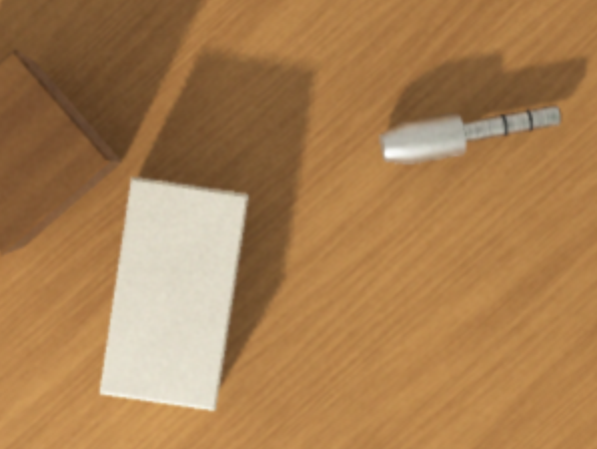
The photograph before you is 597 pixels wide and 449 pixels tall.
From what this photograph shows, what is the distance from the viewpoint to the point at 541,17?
1.136ft

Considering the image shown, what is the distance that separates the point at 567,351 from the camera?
35.1 cm

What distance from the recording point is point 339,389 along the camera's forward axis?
0.347 metres

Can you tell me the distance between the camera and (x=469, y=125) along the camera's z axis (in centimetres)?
33.7

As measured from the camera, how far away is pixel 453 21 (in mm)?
344

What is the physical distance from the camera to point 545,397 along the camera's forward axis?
1.154ft

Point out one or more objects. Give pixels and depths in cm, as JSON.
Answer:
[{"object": "box", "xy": [173, 293], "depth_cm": 32.0}, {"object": "plug", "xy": [457, 133], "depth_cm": 33.3}, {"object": "block", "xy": [13, 153], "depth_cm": 29.8}]

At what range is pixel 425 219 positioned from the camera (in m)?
0.346
